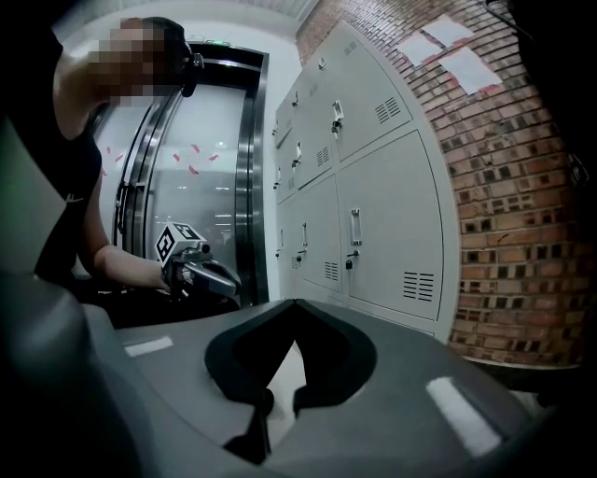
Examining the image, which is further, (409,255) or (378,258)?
(378,258)

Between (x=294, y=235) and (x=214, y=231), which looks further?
(x=214, y=231)

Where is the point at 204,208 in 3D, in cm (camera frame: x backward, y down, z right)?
(-91.6, -20.3, -69.5)

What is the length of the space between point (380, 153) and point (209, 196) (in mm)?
1086

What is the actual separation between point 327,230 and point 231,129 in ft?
4.237

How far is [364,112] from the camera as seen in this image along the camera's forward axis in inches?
13.04

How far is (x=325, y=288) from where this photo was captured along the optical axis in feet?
1.736

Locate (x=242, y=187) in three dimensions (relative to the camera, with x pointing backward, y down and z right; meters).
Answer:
(-1.023, -0.382, -0.438)

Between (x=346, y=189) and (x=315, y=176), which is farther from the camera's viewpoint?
(x=315, y=176)

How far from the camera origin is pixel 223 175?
987 millimetres

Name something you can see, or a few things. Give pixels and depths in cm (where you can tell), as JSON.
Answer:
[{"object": "steel-framed glass door", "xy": [215, 168]}, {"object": "lockers", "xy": [373, 187], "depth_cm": 34.4}]

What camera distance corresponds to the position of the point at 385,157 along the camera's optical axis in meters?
0.302

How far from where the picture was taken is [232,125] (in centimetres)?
102.9

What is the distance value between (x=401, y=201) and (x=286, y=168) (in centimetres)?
68.4

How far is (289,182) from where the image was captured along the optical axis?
76.9 centimetres

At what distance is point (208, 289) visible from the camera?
211 mm

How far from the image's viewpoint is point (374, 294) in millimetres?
345

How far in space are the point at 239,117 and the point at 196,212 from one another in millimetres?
1000
